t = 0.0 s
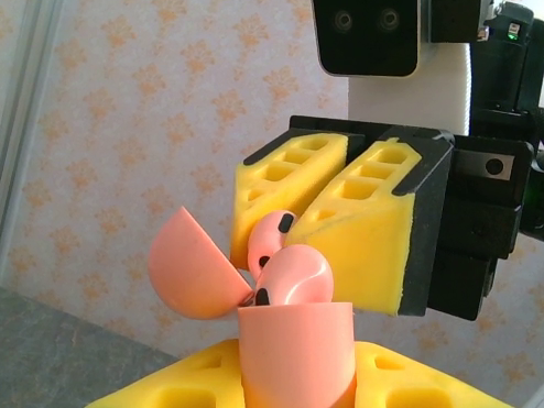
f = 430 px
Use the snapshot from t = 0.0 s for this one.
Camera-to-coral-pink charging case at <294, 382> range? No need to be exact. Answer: 0.07 m
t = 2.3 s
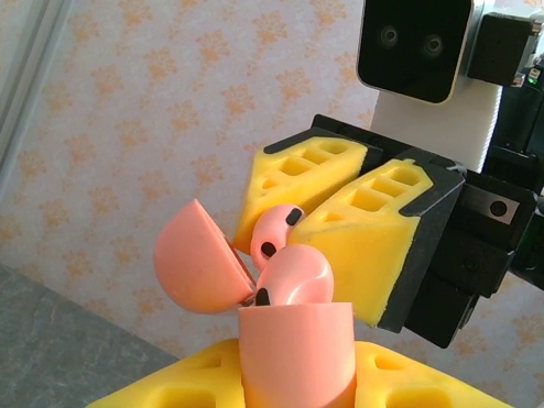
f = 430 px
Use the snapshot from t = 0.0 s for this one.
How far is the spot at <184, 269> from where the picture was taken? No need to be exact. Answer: 0.09 m
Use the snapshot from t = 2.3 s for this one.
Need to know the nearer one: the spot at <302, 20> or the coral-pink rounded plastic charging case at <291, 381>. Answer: the coral-pink rounded plastic charging case at <291, 381>
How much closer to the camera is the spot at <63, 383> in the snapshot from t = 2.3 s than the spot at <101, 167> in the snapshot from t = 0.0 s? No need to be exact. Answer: 0.21 m
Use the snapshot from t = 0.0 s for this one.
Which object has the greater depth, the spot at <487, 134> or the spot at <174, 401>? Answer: the spot at <487, 134>
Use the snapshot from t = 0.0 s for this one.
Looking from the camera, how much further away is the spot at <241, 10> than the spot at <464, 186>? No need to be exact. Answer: 0.52 m
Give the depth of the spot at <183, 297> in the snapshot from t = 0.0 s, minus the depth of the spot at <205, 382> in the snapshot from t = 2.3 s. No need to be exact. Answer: 0.02 m
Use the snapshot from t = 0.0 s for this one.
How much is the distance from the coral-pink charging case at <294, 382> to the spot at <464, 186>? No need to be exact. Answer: 0.12 m
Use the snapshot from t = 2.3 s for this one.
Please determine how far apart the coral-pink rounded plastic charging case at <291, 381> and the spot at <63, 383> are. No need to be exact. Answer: 0.56 m
